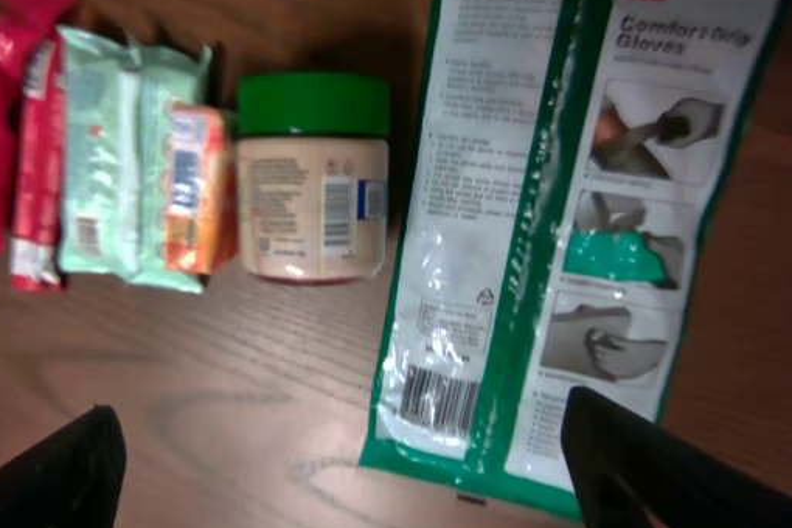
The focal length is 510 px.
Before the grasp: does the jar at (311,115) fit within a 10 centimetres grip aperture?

Yes

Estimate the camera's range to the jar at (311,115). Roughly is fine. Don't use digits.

Nineteen centimetres

